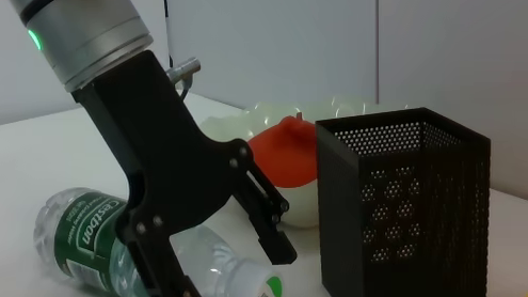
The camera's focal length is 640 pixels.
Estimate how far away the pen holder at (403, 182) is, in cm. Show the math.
Real span ≈ 9.4 cm
Edges: (320, 229), (487, 225)
Span in the image = sqrt((487 - 320)^2 + (229 - 225)^2) = 167 px
Distance = focal length * real span / span in the image = 640 * 9.4 / 167 = 36.0 cm
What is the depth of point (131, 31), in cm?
30.8
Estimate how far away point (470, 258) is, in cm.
35.1
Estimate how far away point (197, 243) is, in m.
0.370
